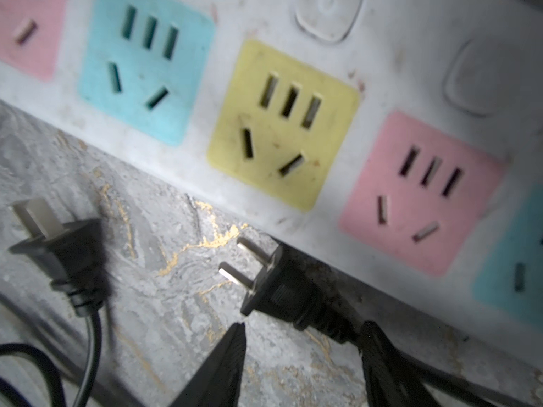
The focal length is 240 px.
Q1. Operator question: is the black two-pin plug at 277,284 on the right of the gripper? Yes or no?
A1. no

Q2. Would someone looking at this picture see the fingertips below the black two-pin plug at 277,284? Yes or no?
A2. yes

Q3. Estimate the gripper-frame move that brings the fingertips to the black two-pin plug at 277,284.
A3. 1.1 cm left, 2.1 cm up, 0.6 cm forward

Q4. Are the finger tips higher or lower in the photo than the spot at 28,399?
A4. higher

